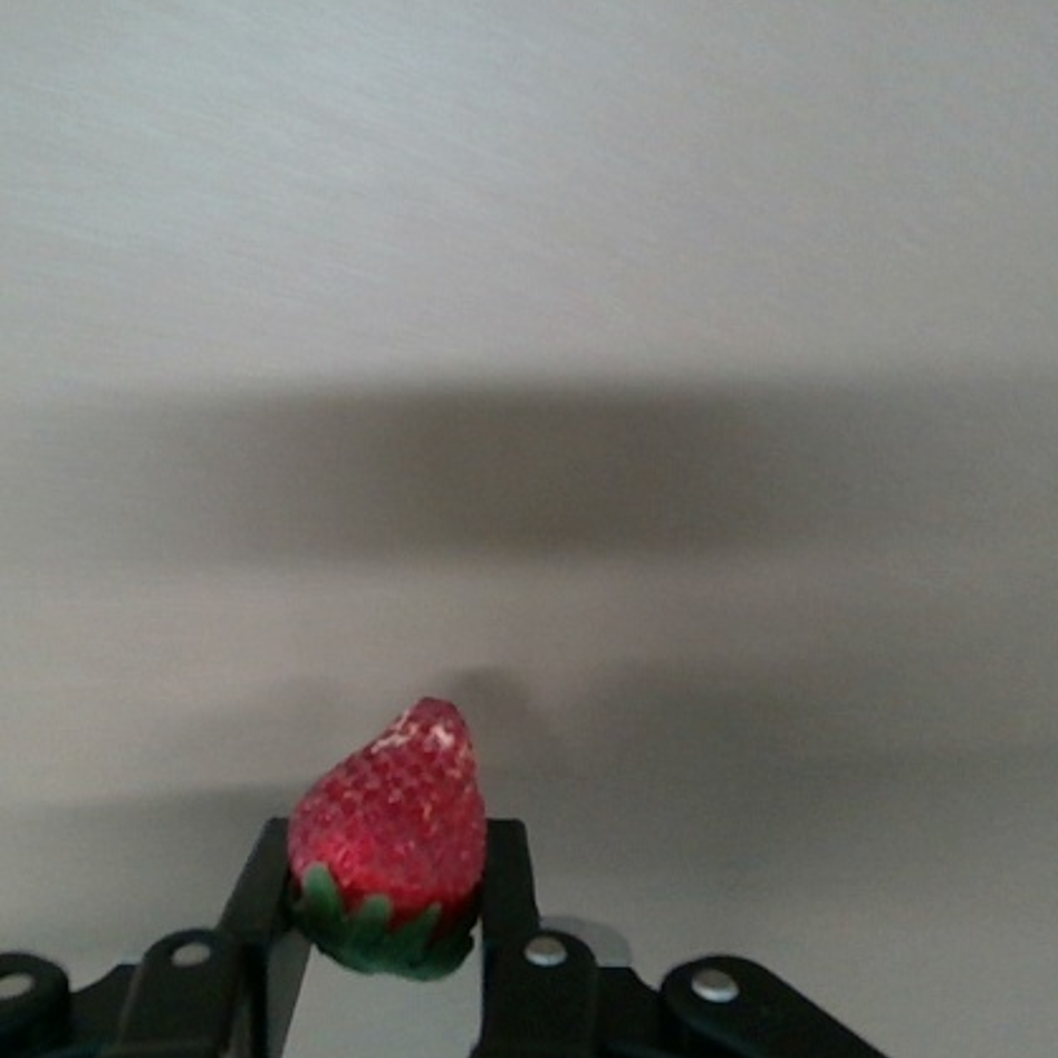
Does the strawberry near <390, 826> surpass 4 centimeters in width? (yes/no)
no
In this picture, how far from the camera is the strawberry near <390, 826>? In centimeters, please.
13.3
